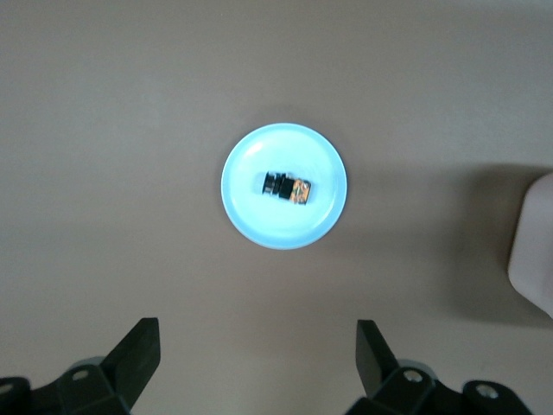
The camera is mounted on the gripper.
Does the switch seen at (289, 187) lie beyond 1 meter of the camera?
no
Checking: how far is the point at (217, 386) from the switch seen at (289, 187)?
0.371 meters
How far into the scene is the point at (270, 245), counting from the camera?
0.515 meters
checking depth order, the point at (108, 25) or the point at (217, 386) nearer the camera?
the point at (108, 25)
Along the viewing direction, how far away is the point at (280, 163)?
0.501 meters
